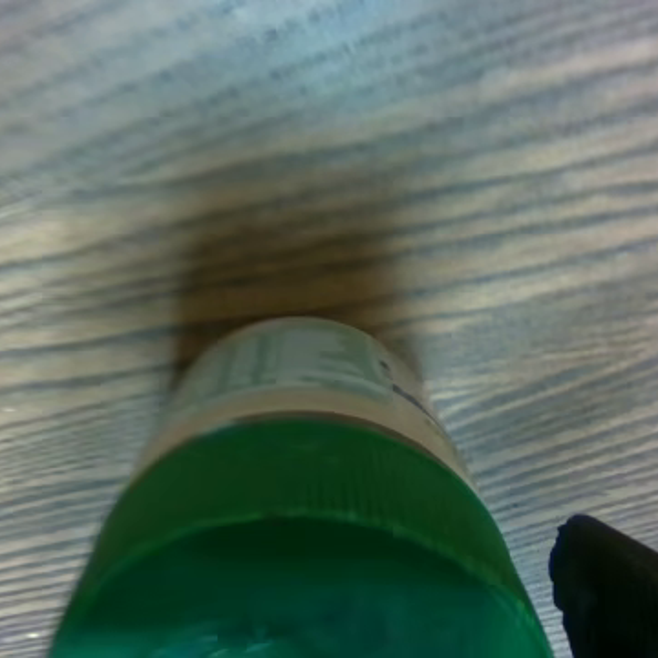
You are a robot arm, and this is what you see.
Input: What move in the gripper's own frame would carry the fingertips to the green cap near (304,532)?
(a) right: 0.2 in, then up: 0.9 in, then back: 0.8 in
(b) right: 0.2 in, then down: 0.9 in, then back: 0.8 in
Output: a
